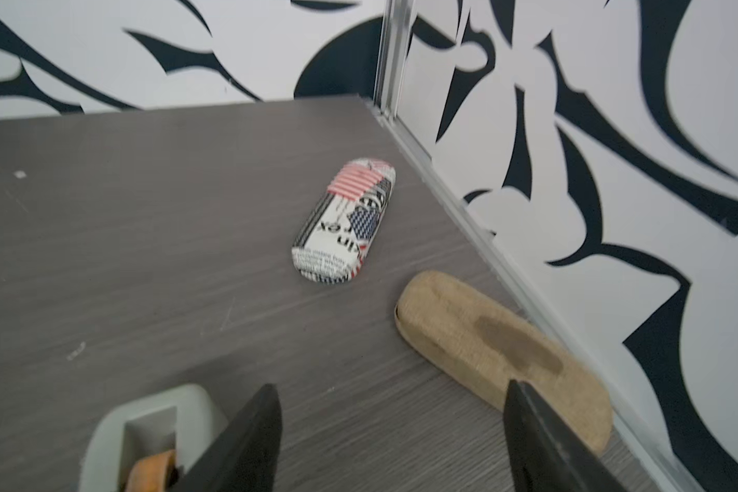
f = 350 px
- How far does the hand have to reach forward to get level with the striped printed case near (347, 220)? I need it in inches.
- 8.1 in.
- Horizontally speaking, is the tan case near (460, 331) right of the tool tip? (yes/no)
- Yes.
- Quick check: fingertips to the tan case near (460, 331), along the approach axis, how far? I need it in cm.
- 12.5 cm.
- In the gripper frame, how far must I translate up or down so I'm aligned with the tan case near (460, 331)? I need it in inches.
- Down 4.2 in.
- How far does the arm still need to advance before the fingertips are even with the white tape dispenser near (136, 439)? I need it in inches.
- 1.6 in.
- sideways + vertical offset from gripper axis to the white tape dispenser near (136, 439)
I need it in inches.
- Left 5.1 in / down 3.4 in.
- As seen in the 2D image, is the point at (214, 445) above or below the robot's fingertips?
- Below.
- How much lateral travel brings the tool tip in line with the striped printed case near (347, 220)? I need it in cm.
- Left 5.1 cm.
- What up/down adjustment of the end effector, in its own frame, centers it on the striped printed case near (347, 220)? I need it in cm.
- Down 6.7 cm.
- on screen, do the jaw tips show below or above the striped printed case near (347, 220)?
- Below.
